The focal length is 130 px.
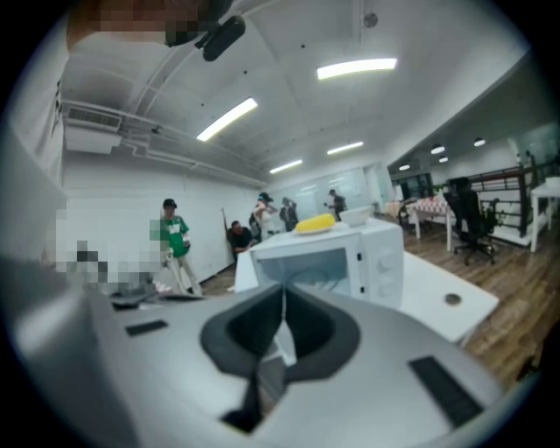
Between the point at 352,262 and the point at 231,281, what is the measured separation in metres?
2.87

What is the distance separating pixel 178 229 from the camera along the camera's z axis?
1825 mm

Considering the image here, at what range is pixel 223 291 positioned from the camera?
7.228 ft

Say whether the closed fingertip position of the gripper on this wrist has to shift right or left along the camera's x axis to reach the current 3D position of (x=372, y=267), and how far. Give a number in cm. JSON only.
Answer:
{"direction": "right", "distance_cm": 23.3}

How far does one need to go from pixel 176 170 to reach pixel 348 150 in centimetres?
574.1

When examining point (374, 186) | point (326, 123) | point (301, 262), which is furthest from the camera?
point (374, 186)

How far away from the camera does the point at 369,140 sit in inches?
159.58

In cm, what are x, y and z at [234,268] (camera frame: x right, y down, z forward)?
(-129.3, 125.6, 337.5)

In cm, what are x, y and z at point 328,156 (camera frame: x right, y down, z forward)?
(187.5, -268.4, 488.3)

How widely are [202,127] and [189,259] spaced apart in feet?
9.65

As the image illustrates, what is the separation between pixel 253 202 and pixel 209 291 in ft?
12.13

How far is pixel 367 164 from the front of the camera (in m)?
4.27

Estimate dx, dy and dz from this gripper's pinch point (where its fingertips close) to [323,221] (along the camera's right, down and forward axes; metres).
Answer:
(0.141, -0.054, 0.315)

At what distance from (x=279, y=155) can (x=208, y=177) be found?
2.94 m

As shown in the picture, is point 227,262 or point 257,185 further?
point 257,185

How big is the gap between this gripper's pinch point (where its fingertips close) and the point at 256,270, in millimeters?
336

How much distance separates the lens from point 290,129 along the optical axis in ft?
11.94

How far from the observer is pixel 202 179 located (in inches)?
128.12

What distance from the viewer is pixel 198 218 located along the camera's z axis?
116.66 inches

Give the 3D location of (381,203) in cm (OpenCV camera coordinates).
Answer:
(373.6, -70.3, 425.3)

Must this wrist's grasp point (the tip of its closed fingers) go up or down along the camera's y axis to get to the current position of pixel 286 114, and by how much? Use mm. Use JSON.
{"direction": "up", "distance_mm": 2934}

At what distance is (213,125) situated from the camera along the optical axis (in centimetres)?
171.5

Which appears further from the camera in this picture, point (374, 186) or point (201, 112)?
point (374, 186)

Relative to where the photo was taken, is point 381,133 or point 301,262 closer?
point 301,262

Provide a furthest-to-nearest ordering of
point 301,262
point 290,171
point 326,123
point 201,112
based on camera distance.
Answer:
point 290,171
point 326,123
point 201,112
point 301,262

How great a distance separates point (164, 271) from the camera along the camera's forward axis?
1.95 meters

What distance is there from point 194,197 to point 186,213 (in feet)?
1.67
